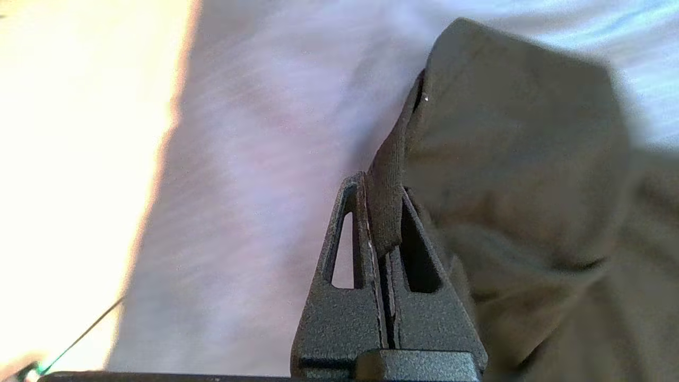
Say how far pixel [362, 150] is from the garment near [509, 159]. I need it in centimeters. Approximately 7.7 cm.
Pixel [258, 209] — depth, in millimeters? 161 mm, roughly.
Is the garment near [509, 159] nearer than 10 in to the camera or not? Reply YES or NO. YES
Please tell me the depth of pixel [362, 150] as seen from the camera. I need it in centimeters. Pixel [362, 150] sits about 17.1 cm away.
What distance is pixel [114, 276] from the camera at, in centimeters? Approximately 16.8 cm.
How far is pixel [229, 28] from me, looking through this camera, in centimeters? I'd say 15.7 cm.
